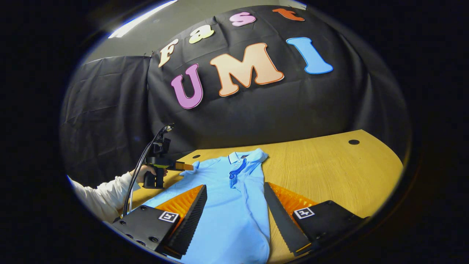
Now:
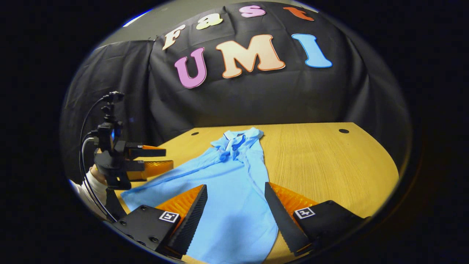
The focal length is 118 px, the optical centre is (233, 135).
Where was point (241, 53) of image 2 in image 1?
[236, 67]
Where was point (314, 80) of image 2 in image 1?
[316, 88]
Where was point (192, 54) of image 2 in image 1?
[187, 72]
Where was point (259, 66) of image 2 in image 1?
[256, 80]
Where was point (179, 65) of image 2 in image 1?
[176, 84]
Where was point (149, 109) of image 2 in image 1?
[151, 130]
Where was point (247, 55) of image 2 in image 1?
[243, 69]
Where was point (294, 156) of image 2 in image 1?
[300, 181]
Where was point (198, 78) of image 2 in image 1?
[195, 97]
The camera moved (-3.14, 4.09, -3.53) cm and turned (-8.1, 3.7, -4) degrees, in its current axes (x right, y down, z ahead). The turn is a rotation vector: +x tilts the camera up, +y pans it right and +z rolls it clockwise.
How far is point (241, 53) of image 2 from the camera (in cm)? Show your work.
Same point in image 1: (236, 67)
Lens distortion: too large to triangulate
Depth ≈ 51.1 cm
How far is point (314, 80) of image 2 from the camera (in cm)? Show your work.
Same point in image 1: (316, 88)
Lens distortion: too large to triangulate
Depth ≈ 44.3 cm
